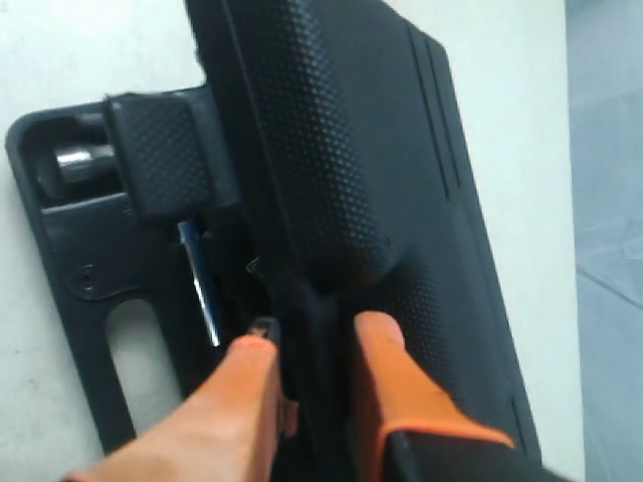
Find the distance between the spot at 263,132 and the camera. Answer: 10.4 centimetres.
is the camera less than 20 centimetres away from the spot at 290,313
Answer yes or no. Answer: Yes.
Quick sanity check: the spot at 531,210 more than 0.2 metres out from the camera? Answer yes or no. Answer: Yes.
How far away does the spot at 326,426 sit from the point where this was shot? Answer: 11.0 centimetres.
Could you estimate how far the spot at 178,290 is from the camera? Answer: 23.3 centimetres.
